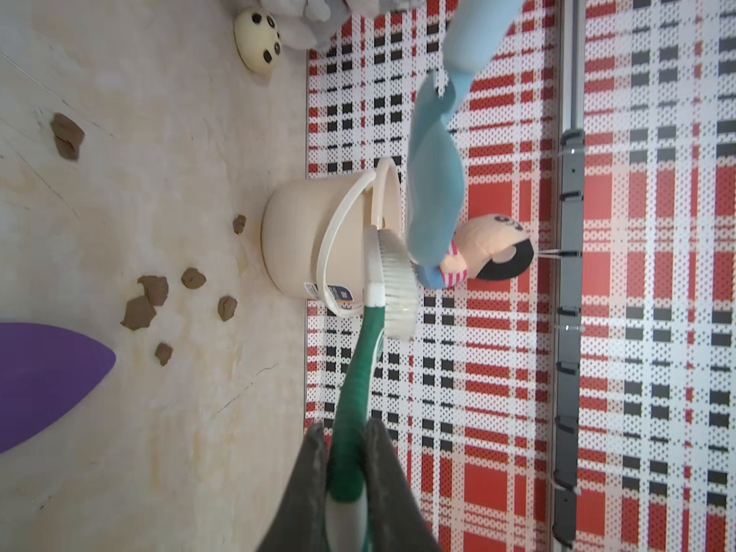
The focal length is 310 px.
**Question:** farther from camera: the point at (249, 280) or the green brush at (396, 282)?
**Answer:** the point at (249, 280)

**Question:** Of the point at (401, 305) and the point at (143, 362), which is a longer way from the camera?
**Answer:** the point at (143, 362)

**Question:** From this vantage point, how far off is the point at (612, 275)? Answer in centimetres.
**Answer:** 52.2 centimeters

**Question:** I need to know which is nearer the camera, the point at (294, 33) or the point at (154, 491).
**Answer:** the point at (154, 491)

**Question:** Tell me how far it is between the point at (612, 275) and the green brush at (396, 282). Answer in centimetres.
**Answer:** 51.2 centimeters

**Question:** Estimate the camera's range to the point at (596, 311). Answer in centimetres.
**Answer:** 52.9 centimeters

